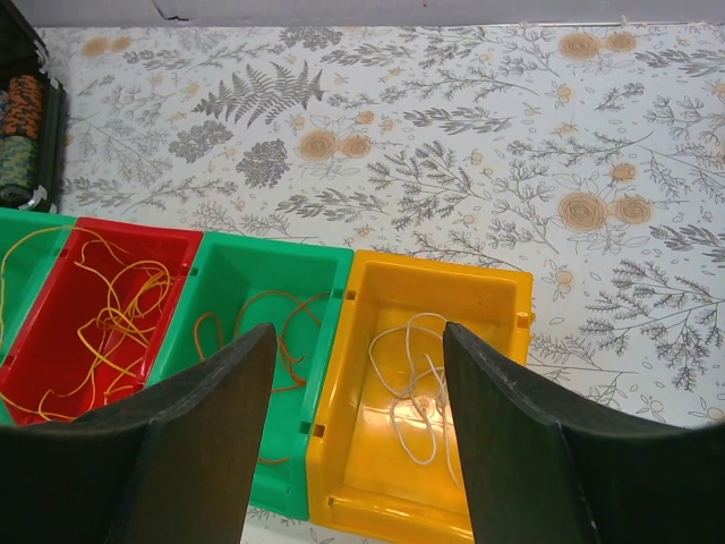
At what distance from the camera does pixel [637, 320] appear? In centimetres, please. 33.9 cm.
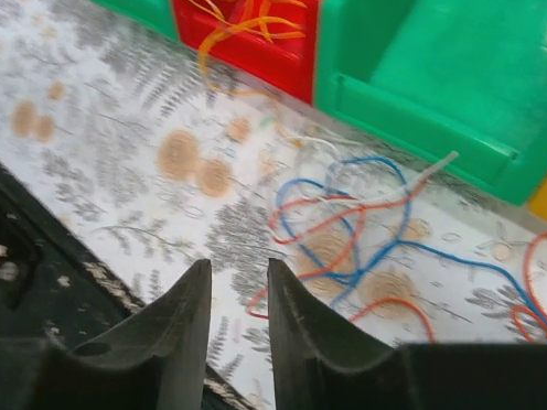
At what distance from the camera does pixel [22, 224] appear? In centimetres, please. 42.3 cm.
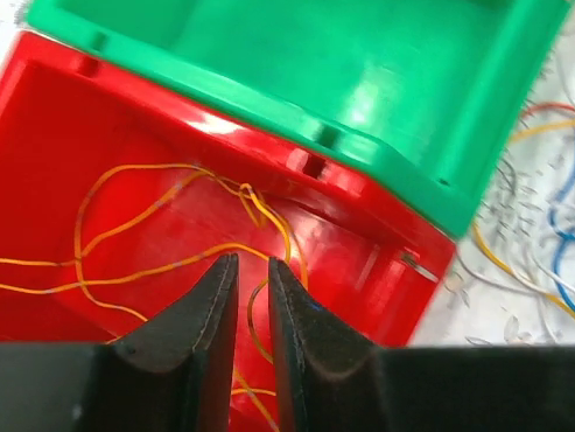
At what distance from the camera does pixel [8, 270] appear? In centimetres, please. 18.9 cm.
